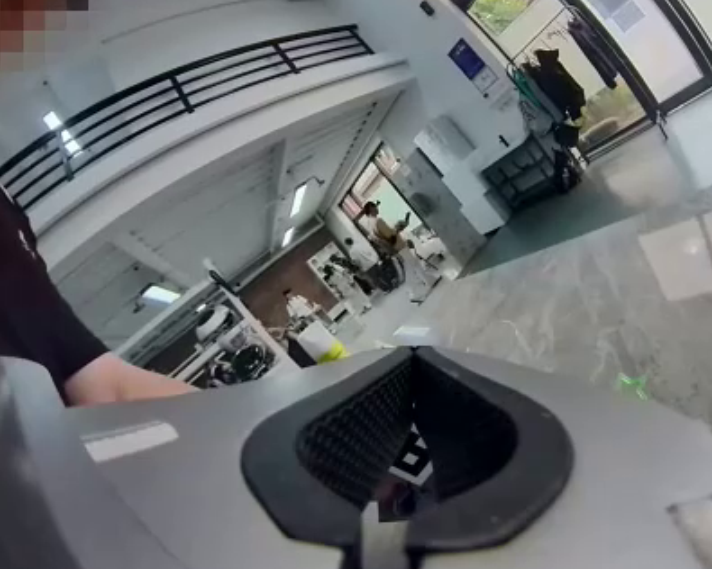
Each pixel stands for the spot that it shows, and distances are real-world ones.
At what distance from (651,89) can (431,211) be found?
10.542 ft

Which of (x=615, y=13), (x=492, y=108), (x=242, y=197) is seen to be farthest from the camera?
(x=242, y=197)

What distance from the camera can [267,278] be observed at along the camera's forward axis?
6273 millimetres

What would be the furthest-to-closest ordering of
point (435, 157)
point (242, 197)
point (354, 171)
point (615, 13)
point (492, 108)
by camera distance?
1. point (354, 171)
2. point (242, 197)
3. point (435, 157)
4. point (492, 108)
5. point (615, 13)

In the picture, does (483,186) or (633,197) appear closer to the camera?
(633,197)

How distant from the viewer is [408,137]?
3671 mm

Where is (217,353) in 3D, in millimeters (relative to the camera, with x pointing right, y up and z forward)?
(-1021, -535, 2029)

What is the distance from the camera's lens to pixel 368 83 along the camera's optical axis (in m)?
2.640

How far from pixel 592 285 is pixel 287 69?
3.524 metres

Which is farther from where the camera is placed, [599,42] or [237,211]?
[237,211]

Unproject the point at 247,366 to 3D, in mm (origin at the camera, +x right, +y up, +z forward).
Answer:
(-838, -649, 2165)

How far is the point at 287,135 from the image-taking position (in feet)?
8.214

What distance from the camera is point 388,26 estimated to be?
2.526m

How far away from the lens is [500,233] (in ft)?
9.751

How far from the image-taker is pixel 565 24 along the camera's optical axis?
1.291 m

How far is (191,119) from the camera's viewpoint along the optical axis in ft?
6.430

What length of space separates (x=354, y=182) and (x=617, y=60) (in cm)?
508.1

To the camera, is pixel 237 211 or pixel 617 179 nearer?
pixel 617 179

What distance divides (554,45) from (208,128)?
11.306 feet

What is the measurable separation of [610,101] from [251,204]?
4952mm

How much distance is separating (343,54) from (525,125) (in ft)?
8.383

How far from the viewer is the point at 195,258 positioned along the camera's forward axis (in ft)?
14.102

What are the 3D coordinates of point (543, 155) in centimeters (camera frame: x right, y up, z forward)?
(204.1, 134.4, 228.1)
